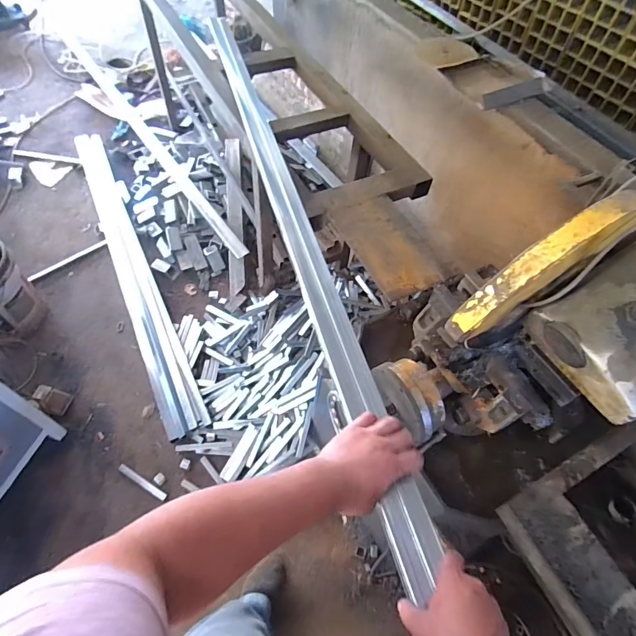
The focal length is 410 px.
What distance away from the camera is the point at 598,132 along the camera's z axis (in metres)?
1.82

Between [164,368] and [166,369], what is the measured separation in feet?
0.03

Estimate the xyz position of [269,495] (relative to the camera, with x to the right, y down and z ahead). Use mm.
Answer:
(-52, 190, 443)

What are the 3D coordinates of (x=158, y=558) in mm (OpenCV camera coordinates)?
(-141, 212, 365)

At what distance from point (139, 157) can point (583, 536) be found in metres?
2.27

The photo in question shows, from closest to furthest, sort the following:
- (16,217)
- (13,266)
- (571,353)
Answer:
(571,353) < (13,266) < (16,217)

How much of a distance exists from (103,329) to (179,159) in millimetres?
906

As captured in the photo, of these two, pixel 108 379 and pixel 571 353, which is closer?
pixel 571 353

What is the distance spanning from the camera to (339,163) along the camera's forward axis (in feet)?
7.22

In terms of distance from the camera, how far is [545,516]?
2.129ft

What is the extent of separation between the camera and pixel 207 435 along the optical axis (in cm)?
144.6

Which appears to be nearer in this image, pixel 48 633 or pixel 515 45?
pixel 48 633

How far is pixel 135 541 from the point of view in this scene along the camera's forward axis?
1.176ft

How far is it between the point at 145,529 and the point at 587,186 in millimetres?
1312

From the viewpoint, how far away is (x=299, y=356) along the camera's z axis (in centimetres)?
149.2

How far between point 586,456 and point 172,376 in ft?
4.15

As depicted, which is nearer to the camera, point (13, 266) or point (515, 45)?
point (13, 266)

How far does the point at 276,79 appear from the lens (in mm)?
2335

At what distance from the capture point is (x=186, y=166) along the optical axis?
1965mm

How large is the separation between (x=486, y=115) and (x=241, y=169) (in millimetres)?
1010

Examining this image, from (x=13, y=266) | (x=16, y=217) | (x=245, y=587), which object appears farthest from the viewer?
(x=16, y=217)

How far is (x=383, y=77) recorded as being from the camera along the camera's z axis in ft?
5.78

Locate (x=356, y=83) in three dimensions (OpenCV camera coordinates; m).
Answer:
(0.175, -1.059, 1.868)
